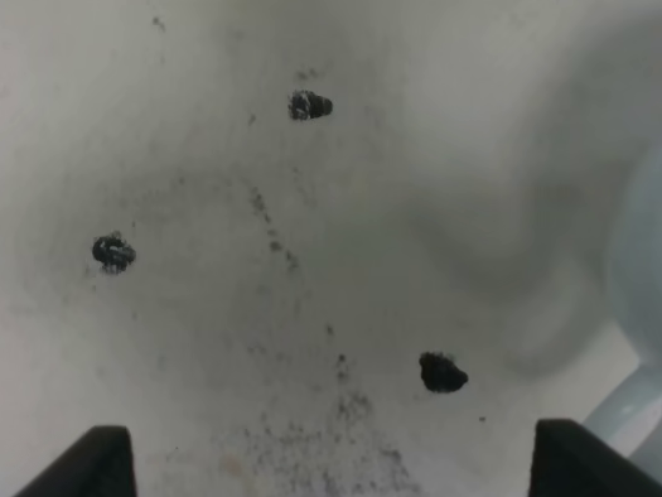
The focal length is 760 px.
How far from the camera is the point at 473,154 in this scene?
0.20 m

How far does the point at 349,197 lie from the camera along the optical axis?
200 mm

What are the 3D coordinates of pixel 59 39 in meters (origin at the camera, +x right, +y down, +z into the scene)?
(-0.075, -0.058, 0.215)

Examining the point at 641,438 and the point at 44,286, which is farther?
the point at 44,286

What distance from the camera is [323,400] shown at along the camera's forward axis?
7.71 inches

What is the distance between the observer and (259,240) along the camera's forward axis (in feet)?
0.66

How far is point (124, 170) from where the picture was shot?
0.685 ft

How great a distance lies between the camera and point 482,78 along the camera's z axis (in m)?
0.20

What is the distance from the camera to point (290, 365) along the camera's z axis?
19.8 cm

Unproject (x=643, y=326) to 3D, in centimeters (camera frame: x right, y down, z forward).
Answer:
(7.4, 1.8, 18.4)

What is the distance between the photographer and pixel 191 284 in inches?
8.02

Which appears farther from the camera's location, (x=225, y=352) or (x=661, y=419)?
(x=225, y=352)

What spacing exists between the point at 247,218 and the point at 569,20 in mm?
97

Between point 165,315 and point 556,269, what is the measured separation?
0.10m

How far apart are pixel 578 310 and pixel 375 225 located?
54 millimetres

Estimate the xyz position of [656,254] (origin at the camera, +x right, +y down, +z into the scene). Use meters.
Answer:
(0.077, 0.001, 0.183)

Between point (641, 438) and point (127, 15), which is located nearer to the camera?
point (641, 438)

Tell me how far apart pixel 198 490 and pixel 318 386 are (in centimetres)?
4.0

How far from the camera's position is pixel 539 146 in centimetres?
19.4

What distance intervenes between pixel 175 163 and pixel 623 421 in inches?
5.13
